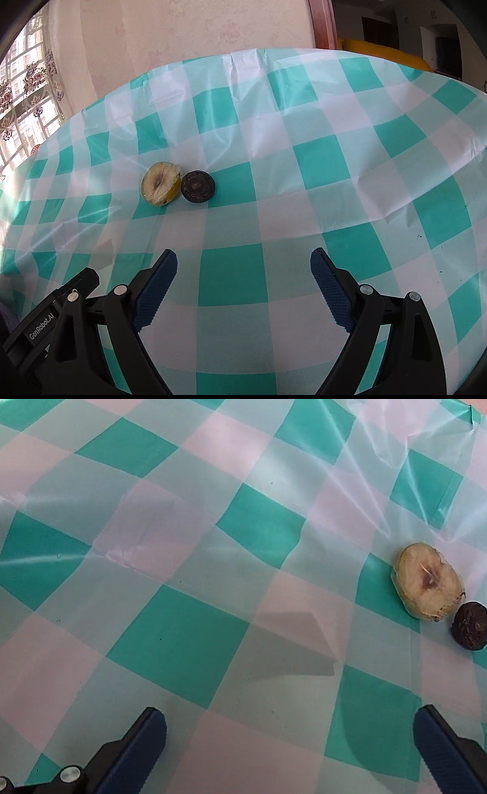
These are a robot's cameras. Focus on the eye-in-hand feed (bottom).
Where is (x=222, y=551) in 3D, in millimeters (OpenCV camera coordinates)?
(-14, -29, 197)

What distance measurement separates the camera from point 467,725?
5.65 inches

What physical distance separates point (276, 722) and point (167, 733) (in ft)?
0.166

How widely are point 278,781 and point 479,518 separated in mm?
266

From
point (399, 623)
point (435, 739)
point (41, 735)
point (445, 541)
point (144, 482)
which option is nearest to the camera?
point (435, 739)

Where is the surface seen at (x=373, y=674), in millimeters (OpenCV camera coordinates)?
(75, 46, 161)

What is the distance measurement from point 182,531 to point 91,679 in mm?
103

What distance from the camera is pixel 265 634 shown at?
16.8 cm

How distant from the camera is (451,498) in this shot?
0.695ft

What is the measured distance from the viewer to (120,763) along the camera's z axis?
0.247ft

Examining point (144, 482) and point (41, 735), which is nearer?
point (41, 735)

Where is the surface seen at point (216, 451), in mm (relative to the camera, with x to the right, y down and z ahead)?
(-25, -115, 220)

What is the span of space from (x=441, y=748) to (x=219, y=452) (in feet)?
0.772

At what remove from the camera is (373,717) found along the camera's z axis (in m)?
0.141

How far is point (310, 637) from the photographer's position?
0.172 metres

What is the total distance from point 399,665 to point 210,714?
122mm

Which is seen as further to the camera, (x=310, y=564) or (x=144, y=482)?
(x=310, y=564)

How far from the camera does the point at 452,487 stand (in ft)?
0.684

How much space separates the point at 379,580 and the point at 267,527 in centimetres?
9.7

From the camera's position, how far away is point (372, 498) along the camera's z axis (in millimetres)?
232

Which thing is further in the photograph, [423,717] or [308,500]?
[308,500]

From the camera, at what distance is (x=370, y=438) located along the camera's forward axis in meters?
0.220

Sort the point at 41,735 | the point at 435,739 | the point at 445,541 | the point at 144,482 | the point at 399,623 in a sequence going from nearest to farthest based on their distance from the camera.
the point at 435,739 < the point at 41,735 < the point at 144,482 < the point at 399,623 < the point at 445,541
